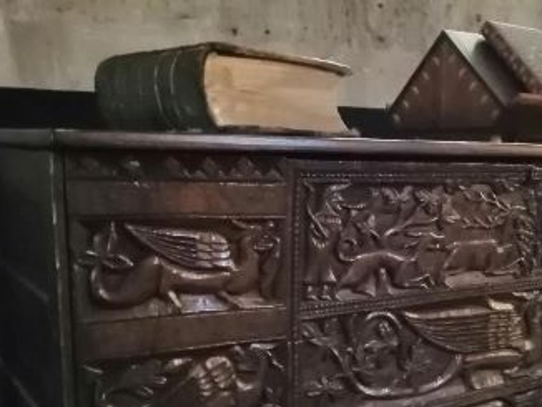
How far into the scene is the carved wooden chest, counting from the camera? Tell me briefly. Depth: 2.36 metres.
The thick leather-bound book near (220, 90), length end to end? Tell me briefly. 0.40 metres end to end.
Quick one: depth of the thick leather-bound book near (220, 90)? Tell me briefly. Looks like 2.14 metres.
